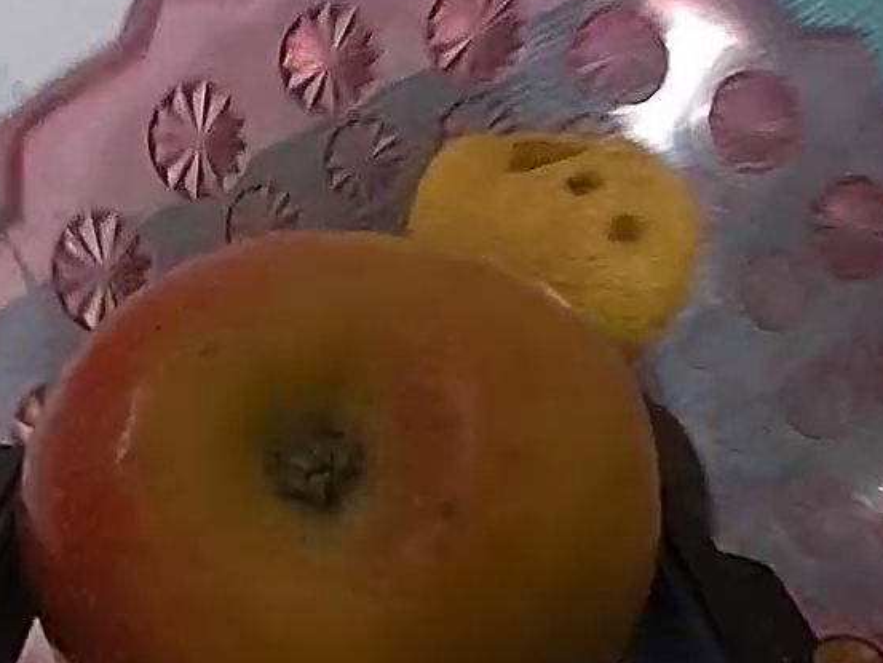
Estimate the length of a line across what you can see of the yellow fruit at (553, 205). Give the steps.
Actual size: about 7.0 cm
Endpoints: (442, 145), (696, 283)
Size in pixels = sqrt((696 - 442)^2 + (283 - 145)^2) = 289 px
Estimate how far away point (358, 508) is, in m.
0.078
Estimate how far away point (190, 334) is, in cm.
8.9
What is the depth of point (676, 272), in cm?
21.4
